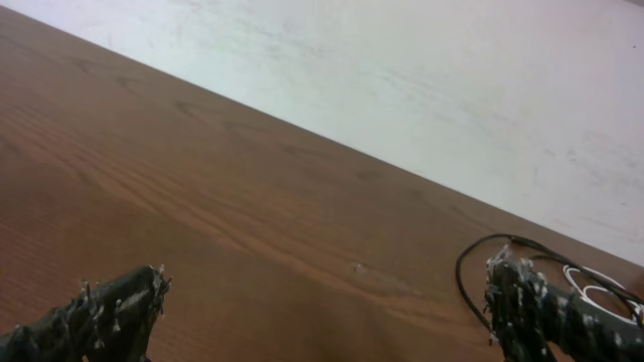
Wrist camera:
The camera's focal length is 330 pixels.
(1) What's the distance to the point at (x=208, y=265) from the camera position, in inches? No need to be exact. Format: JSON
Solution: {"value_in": 12}
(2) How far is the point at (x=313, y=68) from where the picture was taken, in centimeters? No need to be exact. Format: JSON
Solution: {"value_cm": 58}
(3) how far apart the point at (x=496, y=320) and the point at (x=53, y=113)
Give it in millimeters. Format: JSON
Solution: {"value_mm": 523}
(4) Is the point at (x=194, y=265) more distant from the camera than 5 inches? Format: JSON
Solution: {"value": true}
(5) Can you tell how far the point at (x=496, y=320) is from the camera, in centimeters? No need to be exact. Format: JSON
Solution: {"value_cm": 9}
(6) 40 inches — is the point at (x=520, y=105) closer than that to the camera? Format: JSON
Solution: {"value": true}
